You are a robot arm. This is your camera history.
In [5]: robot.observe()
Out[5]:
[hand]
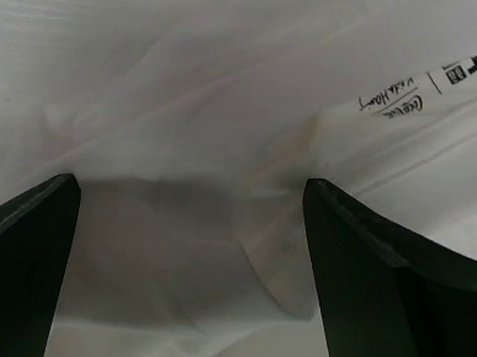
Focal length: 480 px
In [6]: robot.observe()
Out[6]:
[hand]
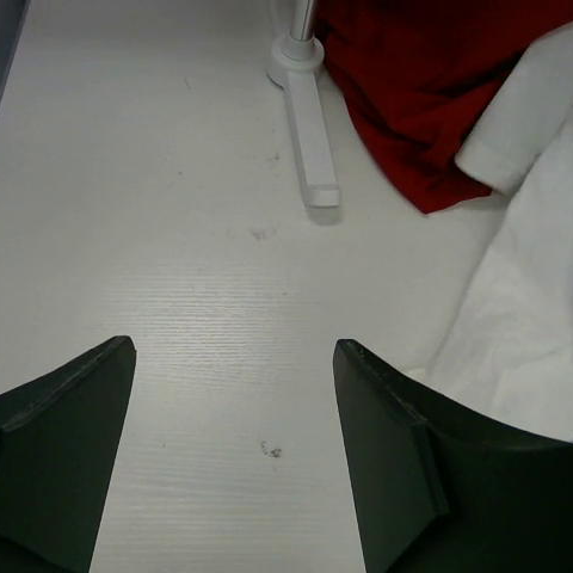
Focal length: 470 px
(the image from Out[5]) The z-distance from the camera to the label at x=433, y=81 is 6.2 inches.
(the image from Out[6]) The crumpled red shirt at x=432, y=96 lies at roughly 16.6 inches from the camera.
